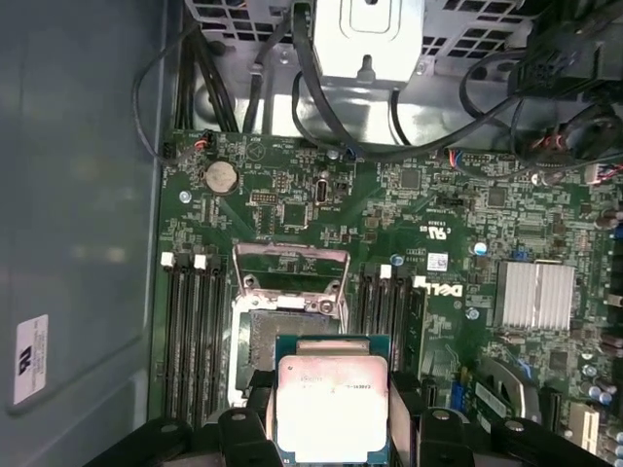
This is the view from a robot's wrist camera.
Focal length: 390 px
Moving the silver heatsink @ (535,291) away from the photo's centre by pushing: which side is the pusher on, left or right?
left
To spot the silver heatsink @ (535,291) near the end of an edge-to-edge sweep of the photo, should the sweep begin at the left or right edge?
left
